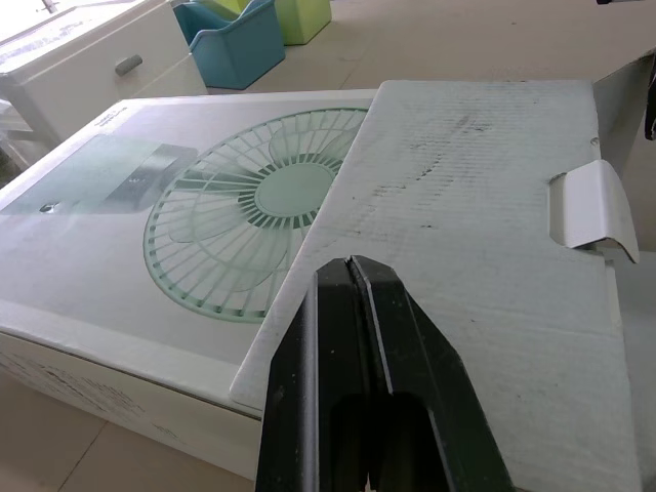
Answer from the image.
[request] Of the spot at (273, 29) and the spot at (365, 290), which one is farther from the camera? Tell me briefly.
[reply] Probably the spot at (273, 29).
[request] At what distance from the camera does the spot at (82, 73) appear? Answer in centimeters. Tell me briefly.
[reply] That's 30.4 cm.
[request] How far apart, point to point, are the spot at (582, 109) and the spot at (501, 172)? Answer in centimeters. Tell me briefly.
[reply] Somewhere around 4.5 cm.
